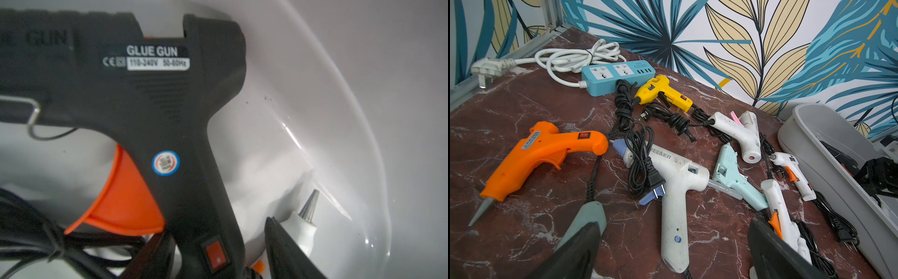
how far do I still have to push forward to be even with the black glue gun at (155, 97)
about 0.007 m
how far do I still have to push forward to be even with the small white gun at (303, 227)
about 0.016 m
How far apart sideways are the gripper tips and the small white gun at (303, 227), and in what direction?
right by 0.062 m
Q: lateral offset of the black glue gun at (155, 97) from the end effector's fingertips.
left by 0.029 m
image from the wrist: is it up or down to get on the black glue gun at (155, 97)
up
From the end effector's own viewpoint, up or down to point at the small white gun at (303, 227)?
down
